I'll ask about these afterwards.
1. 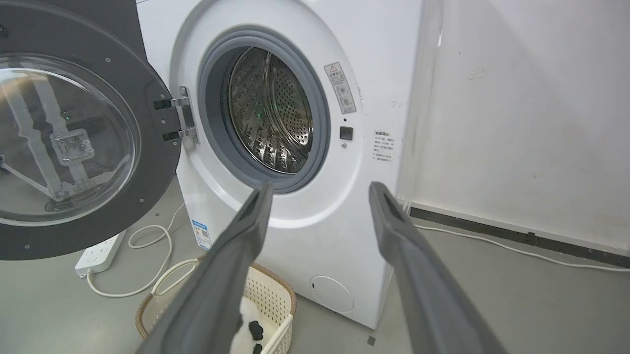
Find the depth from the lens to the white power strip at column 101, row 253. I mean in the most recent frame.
around 79.2 centimetres

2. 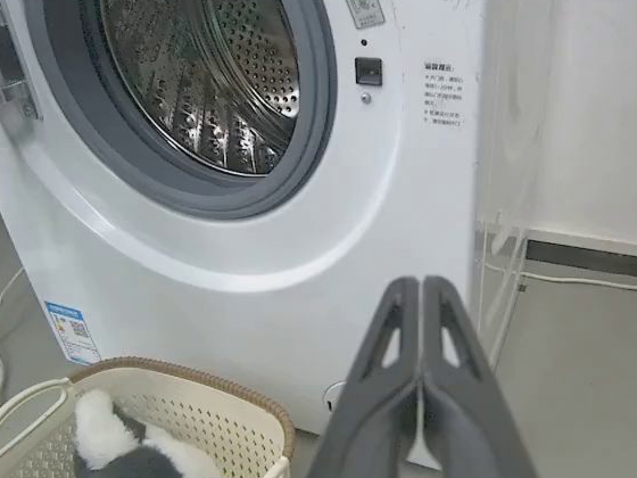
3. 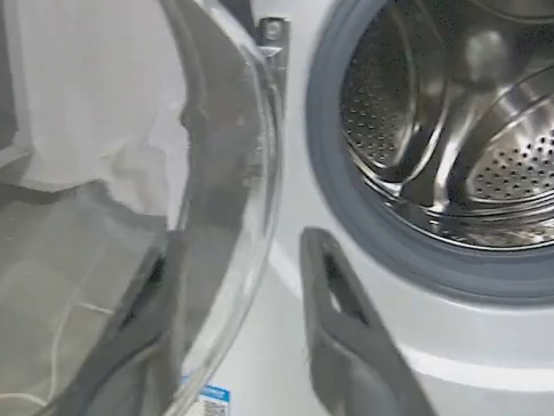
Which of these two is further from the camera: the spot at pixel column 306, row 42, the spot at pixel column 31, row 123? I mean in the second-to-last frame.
the spot at pixel column 31, row 123

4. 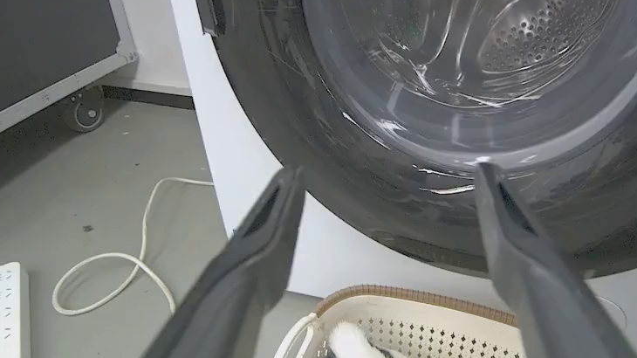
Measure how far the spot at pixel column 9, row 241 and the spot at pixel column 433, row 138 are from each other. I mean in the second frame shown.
around 115.5 centimetres

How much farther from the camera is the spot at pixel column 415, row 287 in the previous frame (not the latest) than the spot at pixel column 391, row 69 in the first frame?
20.5 centimetres

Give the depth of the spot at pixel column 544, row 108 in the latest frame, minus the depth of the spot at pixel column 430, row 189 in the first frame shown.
-50.4 centimetres

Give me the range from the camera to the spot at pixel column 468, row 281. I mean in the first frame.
around 69.1 centimetres

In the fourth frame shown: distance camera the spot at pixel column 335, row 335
around 47.8 centimetres

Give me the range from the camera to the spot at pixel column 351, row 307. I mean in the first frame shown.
around 55.4 centimetres

